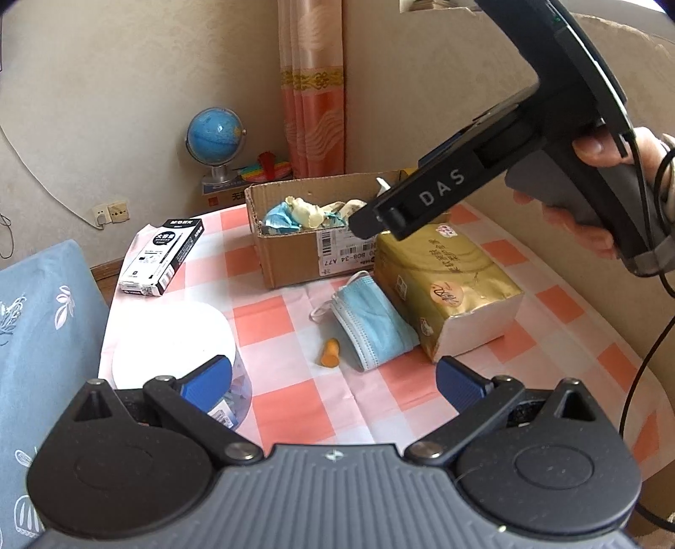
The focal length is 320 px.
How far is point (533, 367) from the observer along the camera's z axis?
0.253 m

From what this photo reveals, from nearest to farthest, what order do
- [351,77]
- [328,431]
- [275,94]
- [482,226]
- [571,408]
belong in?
[571,408] → [328,431] → [482,226] → [351,77] → [275,94]

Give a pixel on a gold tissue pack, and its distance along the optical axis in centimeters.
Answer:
(452, 292), 25.1 centimeters

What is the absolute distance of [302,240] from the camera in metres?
0.313

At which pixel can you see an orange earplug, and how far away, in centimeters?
(329, 353), 26.6 centimeters

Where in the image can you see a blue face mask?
[371,325]

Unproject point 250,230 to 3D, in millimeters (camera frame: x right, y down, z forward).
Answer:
(-121, -77, 443)

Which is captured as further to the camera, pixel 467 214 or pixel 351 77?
pixel 351 77

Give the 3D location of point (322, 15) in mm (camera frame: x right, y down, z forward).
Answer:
(-30, -737, 630)

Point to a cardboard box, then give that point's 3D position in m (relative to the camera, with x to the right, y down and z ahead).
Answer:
[295, 262], at (-0.040, -0.023, 0.328)

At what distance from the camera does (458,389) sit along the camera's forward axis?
10.9 cm

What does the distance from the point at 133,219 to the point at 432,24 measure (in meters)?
1.295

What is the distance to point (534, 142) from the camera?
4.10 inches

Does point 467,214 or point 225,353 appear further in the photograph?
point 467,214

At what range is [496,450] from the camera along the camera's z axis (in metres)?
0.053

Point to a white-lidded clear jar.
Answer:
[177,338]

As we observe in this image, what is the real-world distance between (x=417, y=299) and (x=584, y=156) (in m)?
0.187

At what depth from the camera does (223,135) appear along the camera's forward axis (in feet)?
3.097

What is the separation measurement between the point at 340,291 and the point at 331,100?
0.750 meters

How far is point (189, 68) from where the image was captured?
2.902 feet

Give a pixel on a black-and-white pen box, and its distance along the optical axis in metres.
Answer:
(163, 258), 0.369 metres

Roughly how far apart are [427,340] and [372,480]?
22.5 centimetres

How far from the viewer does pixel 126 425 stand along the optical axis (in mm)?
61
